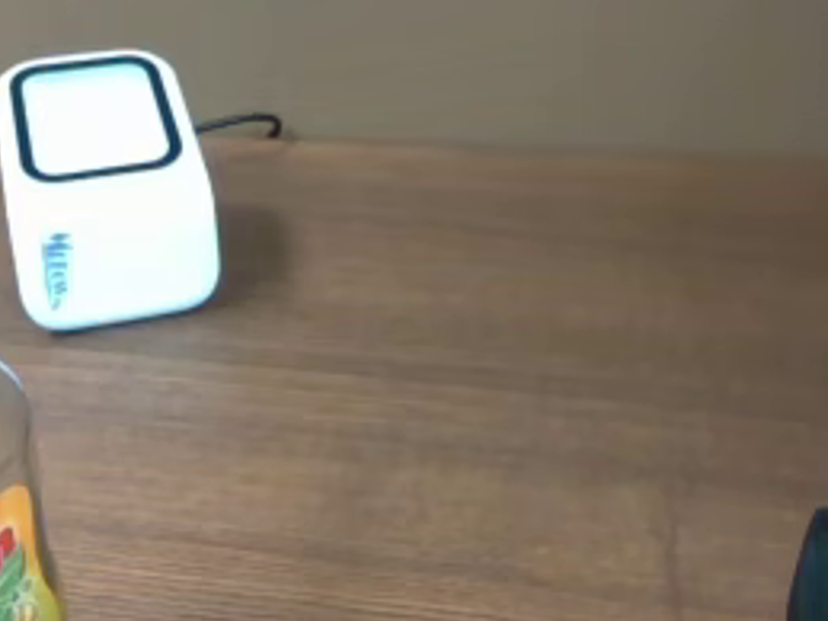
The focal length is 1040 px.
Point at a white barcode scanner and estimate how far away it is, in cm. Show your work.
Position in the image: (100, 161)
Opposite edges: (8, 201), (207, 171)
Apparent span = √((207 − 8)² + (201 − 171)²) = 201 px
Real span ≈ 8.7 cm
Distance from the camera = focal length × real span / apparent span = 1040 × 8.7 / 201 = 45.0 cm
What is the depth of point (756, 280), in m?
0.488
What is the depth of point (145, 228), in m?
0.450
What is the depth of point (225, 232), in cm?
54.1
